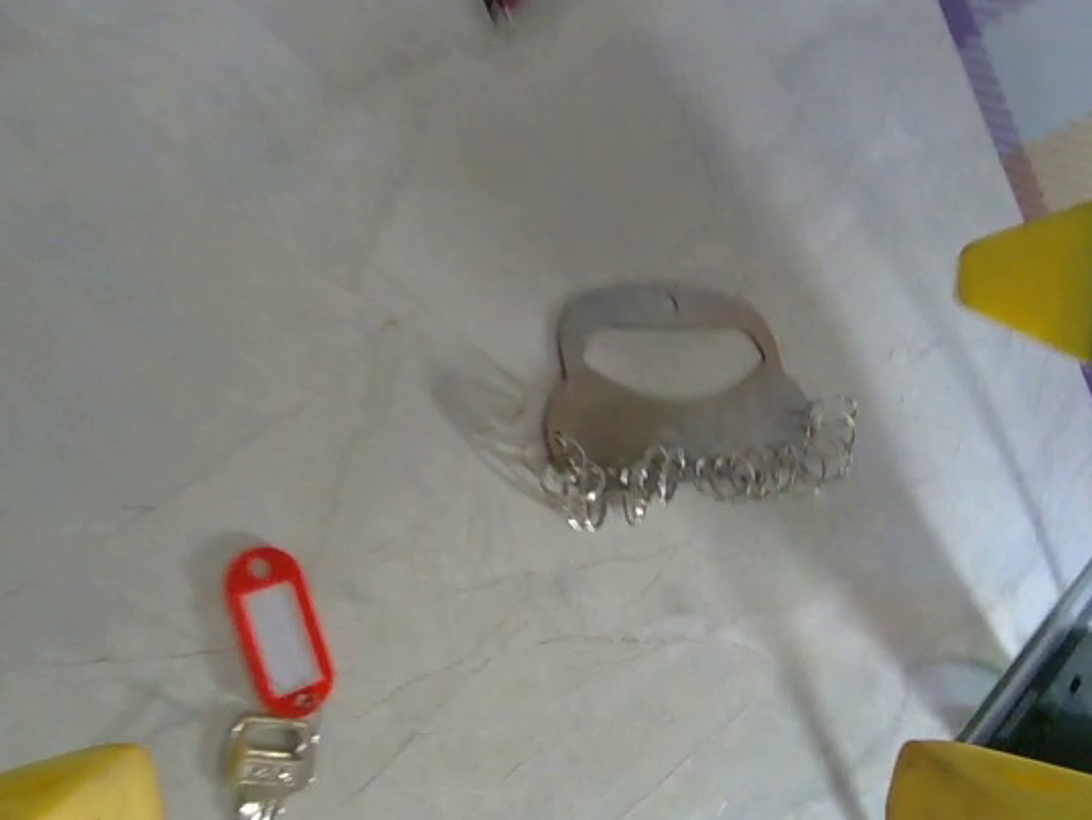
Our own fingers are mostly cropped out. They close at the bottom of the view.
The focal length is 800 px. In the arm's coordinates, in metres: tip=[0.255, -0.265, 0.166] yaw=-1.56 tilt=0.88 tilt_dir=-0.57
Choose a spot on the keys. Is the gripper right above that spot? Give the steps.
Keys: at (275, 705)
Where the gripper would land: (218, 735)
Offset right in the image ≈ 0.014 m
Offset up in the image ≈ 0.008 m
Image right, in the arm's axes = (cos(yaw), sin(yaw)) = (cos(-1.56), sin(-1.56)) = (0.011, -1.000)
Image up, in the arm's axes = (-sin(yaw), cos(yaw)) = (1.000, 0.011)
Move = offset right × image right + offset up × image up = 0.014 × (0.011, -1.000) + 0.008 × (1.000, 0.011) = (0.008, -0.014) m
Target = tip + move = (0.255, -0.265) + (0.008, -0.014) = (0.263, -0.279) m
Distance to move = √(0.008² + (-0.014)²) = 0.016 m
Lined up (within 0.02 m)? 0.016 < 0.02, so yes
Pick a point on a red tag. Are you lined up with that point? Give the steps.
Red tag: at (279, 630)
Where the gripper would land: (218, 735)
Offset right in the image ≈ 0.014 m
Offset up in the image ≈ 0.028 m
Image right, in the arm's axes = (cos(yaw), sin(yaw)) = (cos(-1.56), sin(-1.56)) = (0.011, -1.000)
Image up, in the arm's axes = (-sin(yaw), cos(yaw)) = (1.000, 0.011)
Move = offset right × image right + offset up × image up = 0.014 × (0.011, -1.000) + 0.028 × (1.000, 0.011) = (0.028, -0.014) m
Target = tip + move = (0.255, -0.265) + (0.028, -0.014) = (0.283, -0.279) m
Distance to move = √(0.028² + (-0.014)²) = 0.031 m
Lined up (within 0.02 m)? 0.031 ≥ 0.02, so no
